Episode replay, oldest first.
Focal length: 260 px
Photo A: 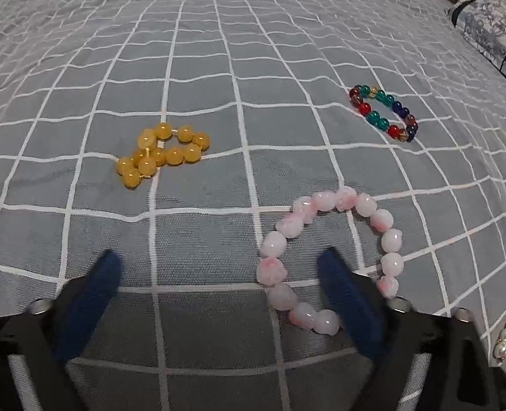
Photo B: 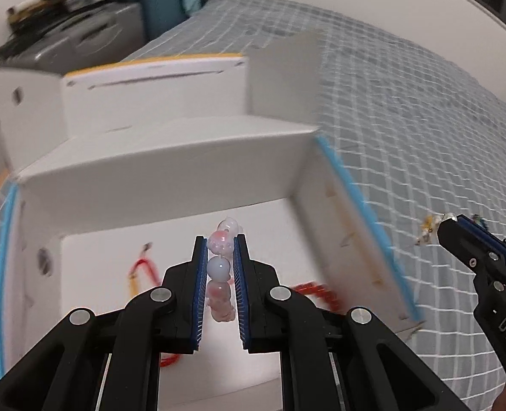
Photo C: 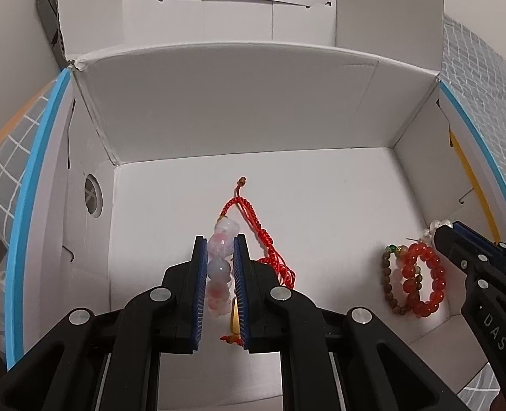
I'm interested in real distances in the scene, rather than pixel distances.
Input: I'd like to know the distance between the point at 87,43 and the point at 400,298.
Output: 35.5 centimeters
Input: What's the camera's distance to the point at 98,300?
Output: 15.7 centimeters
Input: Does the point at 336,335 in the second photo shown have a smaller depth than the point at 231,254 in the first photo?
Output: yes
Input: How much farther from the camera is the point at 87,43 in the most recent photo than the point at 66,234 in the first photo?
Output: 4.8 centimeters
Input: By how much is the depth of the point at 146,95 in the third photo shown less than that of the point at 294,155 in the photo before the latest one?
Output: 13.5 centimeters
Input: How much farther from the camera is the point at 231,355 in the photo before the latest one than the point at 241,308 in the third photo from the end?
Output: 14.1 centimeters
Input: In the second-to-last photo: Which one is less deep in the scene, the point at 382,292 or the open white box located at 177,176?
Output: the point at 382,292
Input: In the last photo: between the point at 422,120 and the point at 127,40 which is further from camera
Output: the point at 127,40
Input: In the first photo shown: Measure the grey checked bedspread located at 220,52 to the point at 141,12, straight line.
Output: 19.3 centimeters
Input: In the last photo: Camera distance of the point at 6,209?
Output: 19.4 centimeters
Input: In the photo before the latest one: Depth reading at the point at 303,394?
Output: 4.4 centimeters
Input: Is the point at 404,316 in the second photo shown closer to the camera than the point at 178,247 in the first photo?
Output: no
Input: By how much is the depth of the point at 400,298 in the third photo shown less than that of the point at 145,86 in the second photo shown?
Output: 18.0 centimeters
